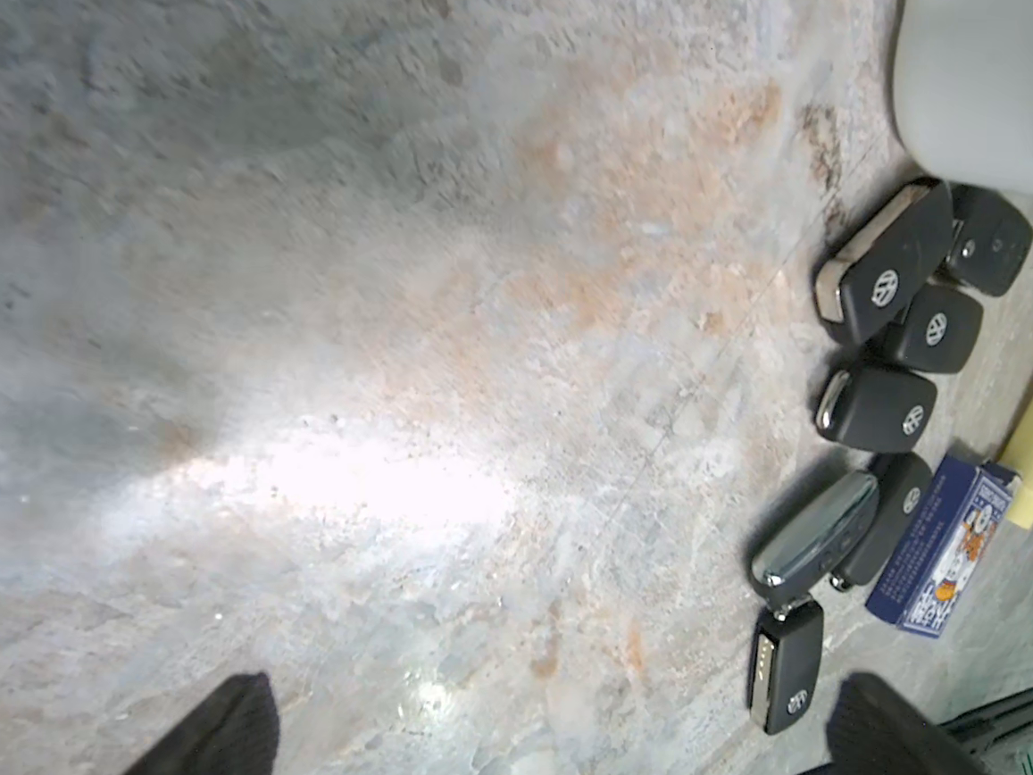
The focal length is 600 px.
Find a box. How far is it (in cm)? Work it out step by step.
Position in the image: (924, 579)
Edges: (899, 626), (985, 464)
Apparent size = sqrt((985 - 899)^2 + (626 - 464)^2) = 183 px
Actual size ≈ 9.0 cm
Distance from the camera = focal length * actual size / apparent size = 600 * 9.0 / 183 = 29.5 cm
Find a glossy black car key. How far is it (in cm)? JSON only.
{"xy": [787, 638], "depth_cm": 26.2}
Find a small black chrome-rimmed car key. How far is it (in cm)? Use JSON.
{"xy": [929, 337], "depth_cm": 23.9}
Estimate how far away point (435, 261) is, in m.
0.14
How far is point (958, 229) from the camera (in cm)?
23.2
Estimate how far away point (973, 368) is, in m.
0.31
